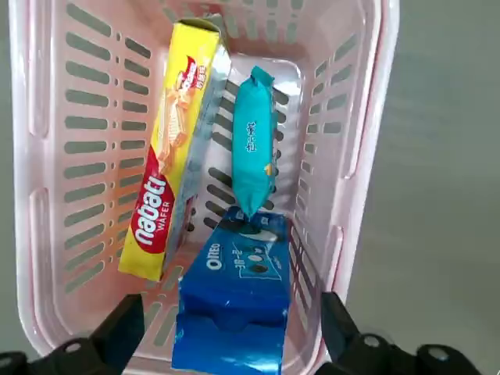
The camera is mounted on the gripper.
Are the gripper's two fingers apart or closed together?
Apart, wide open.
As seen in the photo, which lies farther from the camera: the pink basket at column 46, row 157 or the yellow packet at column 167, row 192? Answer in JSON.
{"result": "yellow packet"}
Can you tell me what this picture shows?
Looking down from a gripper, the picture shows a pink plastic basket holding a yellow Nabati wafer box, a small teal packet and a blue Oreo package.
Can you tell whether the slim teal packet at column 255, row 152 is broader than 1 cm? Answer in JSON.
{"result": true}
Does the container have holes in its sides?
Yes, rows of slots.
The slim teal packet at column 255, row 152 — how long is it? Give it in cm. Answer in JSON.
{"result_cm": 13.1}
